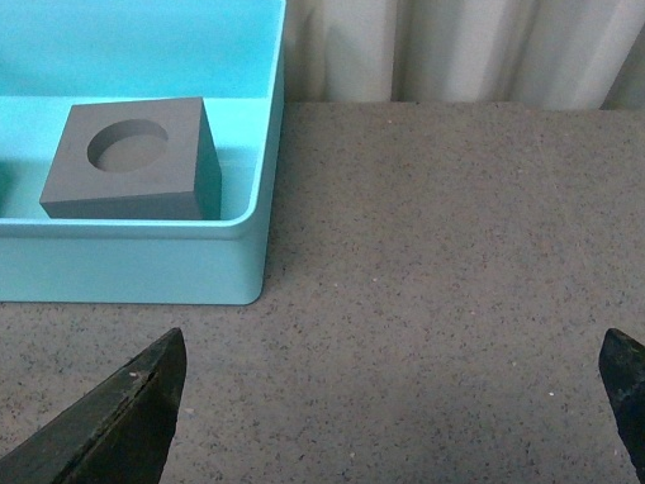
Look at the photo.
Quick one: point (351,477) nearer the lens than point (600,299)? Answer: yes
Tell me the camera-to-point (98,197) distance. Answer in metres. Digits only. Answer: 0.298
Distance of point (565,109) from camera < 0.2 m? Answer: no
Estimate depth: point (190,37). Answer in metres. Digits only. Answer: 0.428
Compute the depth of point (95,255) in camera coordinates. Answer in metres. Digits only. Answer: 0.288
